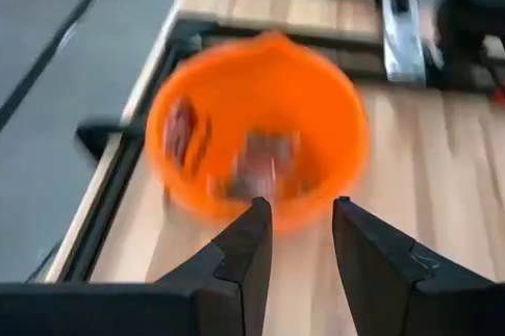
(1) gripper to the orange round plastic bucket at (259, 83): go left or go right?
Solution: Left.
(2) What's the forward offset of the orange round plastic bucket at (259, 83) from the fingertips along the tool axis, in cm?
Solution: ~23.1 cm.
